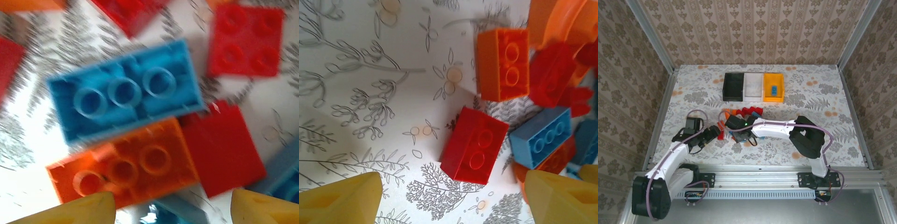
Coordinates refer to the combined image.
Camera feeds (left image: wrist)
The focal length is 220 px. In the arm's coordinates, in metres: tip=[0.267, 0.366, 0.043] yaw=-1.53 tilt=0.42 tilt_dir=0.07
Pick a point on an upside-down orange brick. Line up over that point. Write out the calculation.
Upside-down orange brick: at (124, 167)
Spot straight below the gripper: (173, 196)
Error right in the image: about -0.022 m
Error up in the image: about 0.013 m
Image right, in the arm's axes = (cos(yaw), sin(yaw)) = (cos(-1.53), sin(-1.53)) = (0.041, -0.999)
Image up, in the arm's axes = (-sin(yaw), cos(yaw)) = (0.999, 0.041)
Move = error right * image right + error up * image up = -0.022 * (0.041, -0.999) + 0.013 * (0.999, 0.041) = (0.012, 0.023) m
New position = tip + move = (0.267, 0.366) + (0.012, 0.023) = (0.279, 0.389) m
Length of the move = sqrt(0.012^2 + 0.023^2) = 0.026 m
Lined up before the move (within 0.02 m)? 0.026 >= 0.02, so no
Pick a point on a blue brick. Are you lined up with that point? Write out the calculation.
Blue brick: at (124, 90)
Spot straight below the gripper: (173, 196)
Error right in the image: about -0.021 m
Error up in the image: about 0.049 m
Image right, in the arm's axes = (cos(yaw), sin(yaw)) = (cos(-1.53), sin(-1.53)) = (0.041, -0.999)
Image up, in the arm's axes = (-sin(yaw), cos(yaw)) = (0.999, 0.041)
Move = error right * image right + error up * image up = -0.021 * (0.041, -0.999) + 0.049 * (0.999, 0.041) = (0.048, 0.023) m
New position = tip + move = (0.267, 0.366) + (0.048, 0.023) = (0.315, 0.389) m
Length of the move = sqrt(0.048^2 + 0.023^2) = 0.053 m
Lined up (within 0.02 m)? 0.053 >= 0.02, so no
